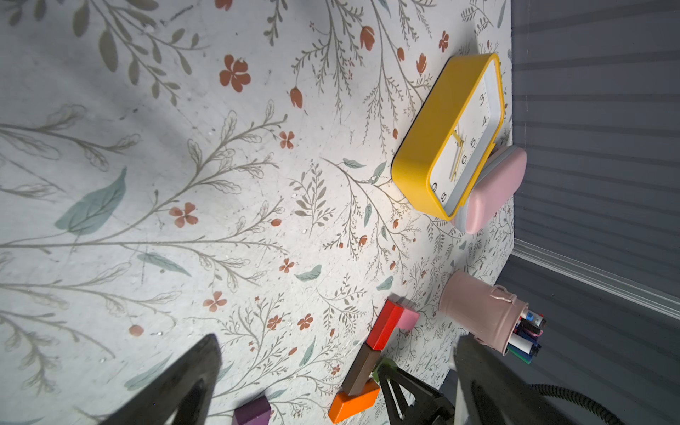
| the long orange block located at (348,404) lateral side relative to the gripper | right |
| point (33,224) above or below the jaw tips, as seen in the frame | above |
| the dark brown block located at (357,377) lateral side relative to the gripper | right |
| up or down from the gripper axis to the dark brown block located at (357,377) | down |
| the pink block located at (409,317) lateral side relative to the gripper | right |
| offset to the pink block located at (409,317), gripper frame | right: 10cm, then down: 19cm, then forward: 18cm |
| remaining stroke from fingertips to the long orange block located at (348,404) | 10cm |
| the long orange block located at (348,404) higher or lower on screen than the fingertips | lower |
